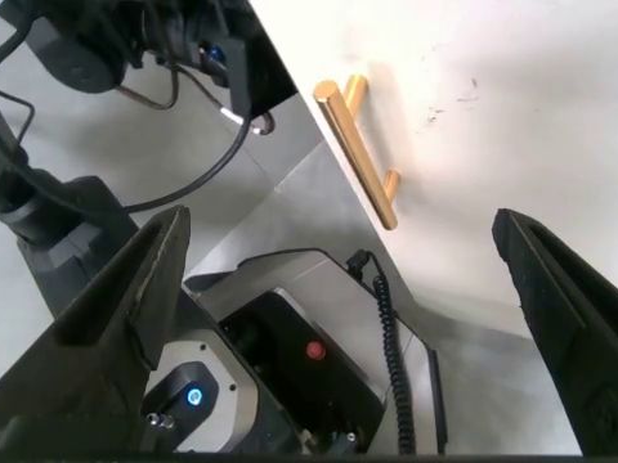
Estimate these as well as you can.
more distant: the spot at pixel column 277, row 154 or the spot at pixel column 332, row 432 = The spot at pixel column 277, row 154.
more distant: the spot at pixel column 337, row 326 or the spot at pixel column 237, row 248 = The spot at pixel column 237, row 248.
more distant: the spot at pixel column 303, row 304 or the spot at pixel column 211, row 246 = The spot at pixel column 211, row 246.
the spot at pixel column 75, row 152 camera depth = 72.8 cm.
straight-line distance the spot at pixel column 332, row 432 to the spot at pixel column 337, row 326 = 20.2 cm.
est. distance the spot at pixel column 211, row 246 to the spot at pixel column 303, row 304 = 30.1 cm.
